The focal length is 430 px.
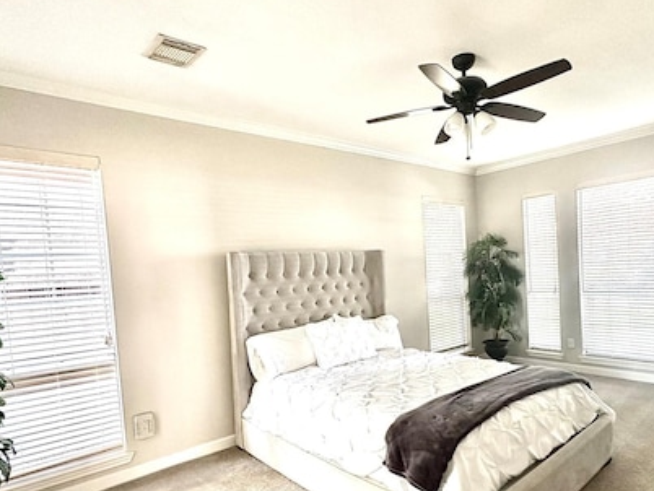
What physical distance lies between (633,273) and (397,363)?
300cm

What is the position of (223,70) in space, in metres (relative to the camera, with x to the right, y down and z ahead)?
(-0.63, -1.09, 2.98)

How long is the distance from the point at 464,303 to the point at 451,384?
3141 mm

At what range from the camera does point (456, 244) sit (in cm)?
564

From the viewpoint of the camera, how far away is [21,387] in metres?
2.87

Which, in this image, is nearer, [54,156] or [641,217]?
[54,156]

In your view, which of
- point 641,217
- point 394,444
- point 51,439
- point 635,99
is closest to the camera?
point 394,444

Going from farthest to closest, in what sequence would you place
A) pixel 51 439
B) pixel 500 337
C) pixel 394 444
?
pixel 500 337
pixel 51 439
pixel 394 444

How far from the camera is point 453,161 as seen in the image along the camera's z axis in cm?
557

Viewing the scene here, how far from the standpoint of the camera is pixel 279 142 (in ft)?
13.7

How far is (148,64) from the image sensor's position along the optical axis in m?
2.90

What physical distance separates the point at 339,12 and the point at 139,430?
308cm

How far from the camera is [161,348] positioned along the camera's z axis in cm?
340

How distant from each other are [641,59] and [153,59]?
3127 millimetres

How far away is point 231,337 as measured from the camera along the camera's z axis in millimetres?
3656

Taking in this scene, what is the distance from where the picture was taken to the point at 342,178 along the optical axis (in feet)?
15.0

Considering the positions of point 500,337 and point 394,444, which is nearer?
point 394,444

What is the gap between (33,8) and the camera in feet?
7.72

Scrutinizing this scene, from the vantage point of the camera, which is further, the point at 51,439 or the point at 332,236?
the point at 332,236

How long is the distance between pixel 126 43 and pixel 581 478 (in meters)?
3.66

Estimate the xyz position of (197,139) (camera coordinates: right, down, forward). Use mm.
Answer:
(-1007, -827, 3731)

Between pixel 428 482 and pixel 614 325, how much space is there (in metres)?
3.91

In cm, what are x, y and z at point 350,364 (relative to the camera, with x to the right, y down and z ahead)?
(22, 104, 354)
